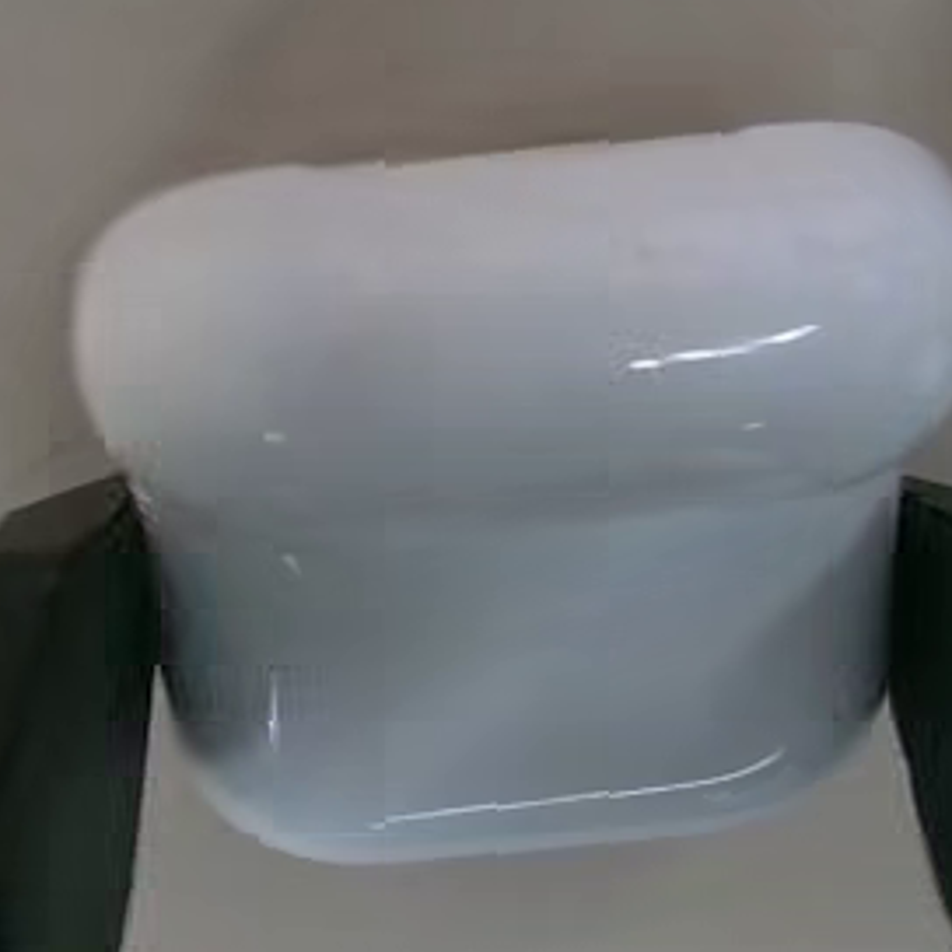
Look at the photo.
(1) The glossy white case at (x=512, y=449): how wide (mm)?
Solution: Probably around 45 mm.
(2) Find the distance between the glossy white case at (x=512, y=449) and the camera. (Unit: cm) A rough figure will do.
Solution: Somewhere near 8 cm.
